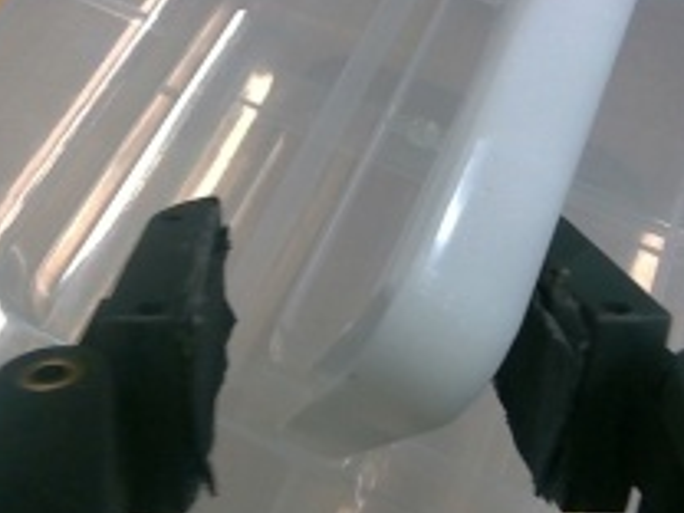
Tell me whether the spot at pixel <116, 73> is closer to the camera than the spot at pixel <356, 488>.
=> no
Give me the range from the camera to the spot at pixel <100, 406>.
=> ~6.9 cm
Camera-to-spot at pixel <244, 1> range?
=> ~37.4 cm
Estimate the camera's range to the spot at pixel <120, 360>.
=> ~7.9 cm
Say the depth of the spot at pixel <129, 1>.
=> ~37.0 cm
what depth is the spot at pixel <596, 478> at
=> ~8.7 cm
